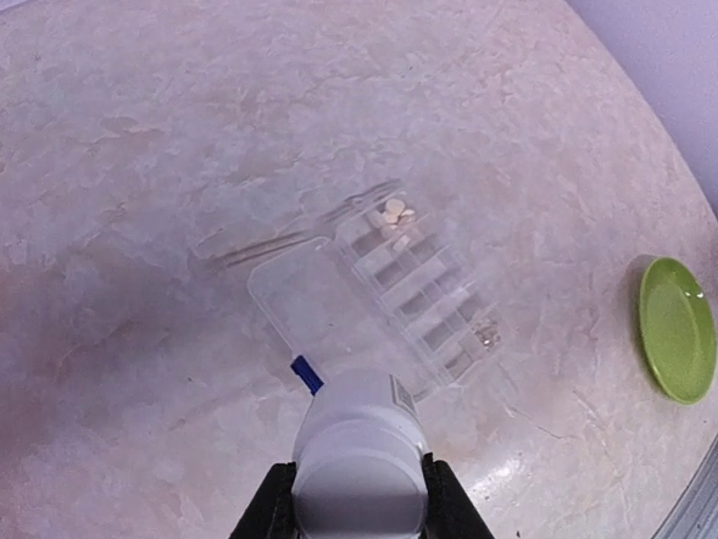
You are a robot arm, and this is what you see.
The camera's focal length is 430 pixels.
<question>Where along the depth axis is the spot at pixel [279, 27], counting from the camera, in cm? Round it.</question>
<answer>~33 centimetres</answer>
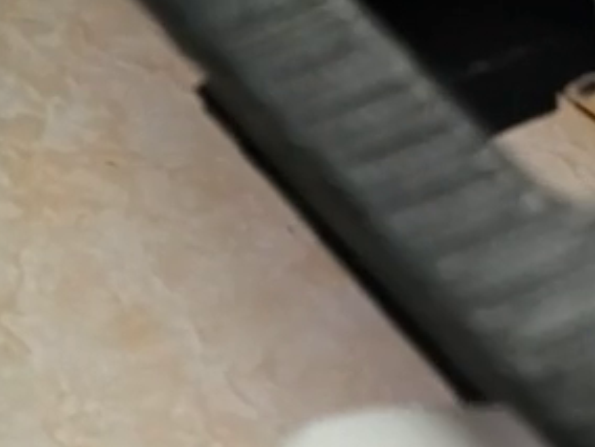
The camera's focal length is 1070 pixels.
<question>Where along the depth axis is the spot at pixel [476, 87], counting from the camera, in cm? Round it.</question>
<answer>~13 centimetres</answer>
